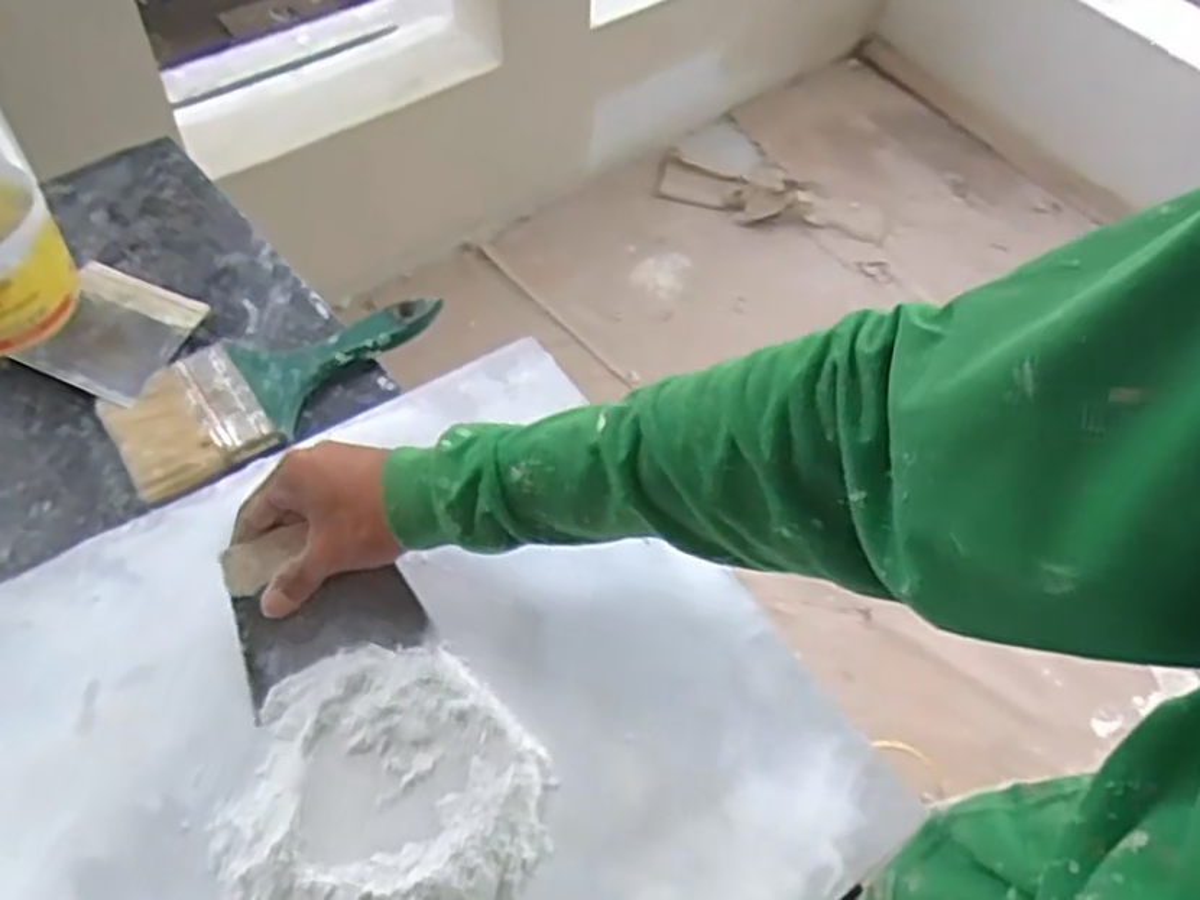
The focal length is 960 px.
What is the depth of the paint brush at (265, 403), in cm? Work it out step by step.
Edge pixels: (119, 456), (442, 301)
Physical size across the view ≈ 24.6 cm
Size in the image = √((442 - 119)² + (456 - 301)²) = 358 px
Distance from the camera = focal length × physical size / size in the image = 960 × 24.6 / 358 = 66.0 cm
